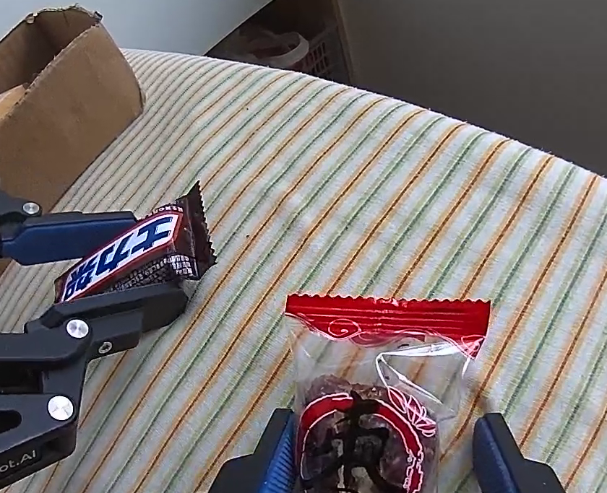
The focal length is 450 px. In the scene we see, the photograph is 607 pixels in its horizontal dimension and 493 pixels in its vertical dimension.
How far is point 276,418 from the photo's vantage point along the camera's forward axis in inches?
4.26

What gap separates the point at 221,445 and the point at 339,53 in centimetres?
73.2

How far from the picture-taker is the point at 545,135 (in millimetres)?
602

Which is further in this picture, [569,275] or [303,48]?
[303,48]

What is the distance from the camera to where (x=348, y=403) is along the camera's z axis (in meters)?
0.097

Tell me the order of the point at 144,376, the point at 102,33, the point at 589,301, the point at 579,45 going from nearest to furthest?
the point at 589,301
the point at 144,376
the point at 102,33
the point at 579,45

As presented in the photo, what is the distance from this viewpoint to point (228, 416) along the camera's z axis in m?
0.132

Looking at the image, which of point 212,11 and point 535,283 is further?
point 212,11

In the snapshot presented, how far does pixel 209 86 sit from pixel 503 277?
17.4 centimetres

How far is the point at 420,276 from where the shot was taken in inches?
5.37

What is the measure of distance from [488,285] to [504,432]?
5.0 centimetres

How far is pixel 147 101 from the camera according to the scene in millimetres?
238

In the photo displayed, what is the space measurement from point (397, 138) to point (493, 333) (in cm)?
8.5

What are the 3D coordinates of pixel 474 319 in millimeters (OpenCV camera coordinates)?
(43, 18, 107)

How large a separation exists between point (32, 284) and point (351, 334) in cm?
16.9

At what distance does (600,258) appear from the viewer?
12.1 centimetres

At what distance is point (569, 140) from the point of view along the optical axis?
1.887ft

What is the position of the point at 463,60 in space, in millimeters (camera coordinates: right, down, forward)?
(227, -289, 602)

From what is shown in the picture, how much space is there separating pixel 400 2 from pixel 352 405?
0.647m

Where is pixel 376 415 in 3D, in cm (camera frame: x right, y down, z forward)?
(1.6, 3.8, 9.4)

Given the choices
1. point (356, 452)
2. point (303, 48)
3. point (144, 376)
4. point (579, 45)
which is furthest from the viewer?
point (303, 48)

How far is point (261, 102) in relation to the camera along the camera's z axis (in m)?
0.202

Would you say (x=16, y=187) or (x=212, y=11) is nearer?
(x=16, y=187)
